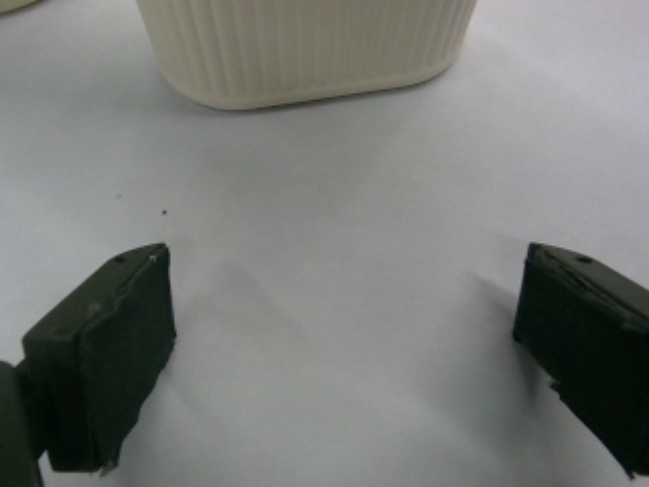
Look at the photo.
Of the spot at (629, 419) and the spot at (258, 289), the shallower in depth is the spot at (629, 419).
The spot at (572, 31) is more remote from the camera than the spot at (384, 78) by 2.1 cm.
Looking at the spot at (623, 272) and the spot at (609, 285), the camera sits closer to the spot at (609, 285).
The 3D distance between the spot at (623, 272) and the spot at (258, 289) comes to 8.9 cm.
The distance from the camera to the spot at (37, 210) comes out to 11.5 cm.
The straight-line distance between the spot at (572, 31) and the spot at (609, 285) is 11.7 cm.
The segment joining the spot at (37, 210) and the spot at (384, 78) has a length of 10.4 cm.
